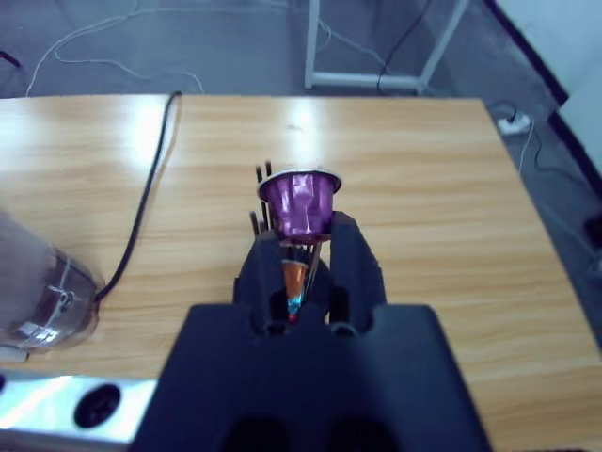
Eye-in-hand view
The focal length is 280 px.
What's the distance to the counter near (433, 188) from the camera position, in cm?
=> Around 44.5 centimeters.
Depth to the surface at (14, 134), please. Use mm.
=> Its depth is about 422 millimeters.
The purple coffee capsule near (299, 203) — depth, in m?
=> Depth: 0.109 meters.
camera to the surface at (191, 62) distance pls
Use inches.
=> 67.2 inches, roughly.
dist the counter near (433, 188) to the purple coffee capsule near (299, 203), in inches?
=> Around 15.7 inches, point to point.
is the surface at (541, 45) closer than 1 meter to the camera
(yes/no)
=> no
